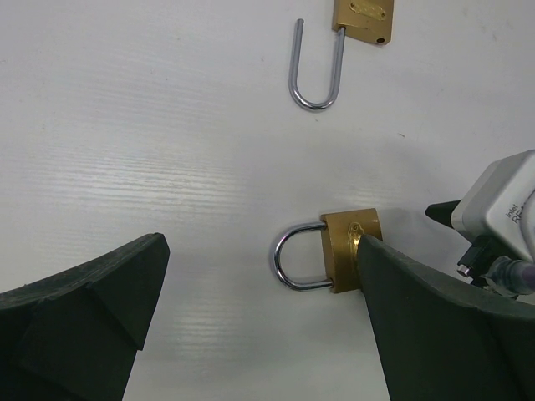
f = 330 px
Input: A caption banner slides in from one edge of the photo. From which edge, top or bottom, must it come to cover the curved steel shackle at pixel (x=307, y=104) before the brass padlock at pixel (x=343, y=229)?
Output: top
Input: To approach the brass padlock from its side facing away from the gripper, should you come in from the left or right, in the camera's view?
Output: right
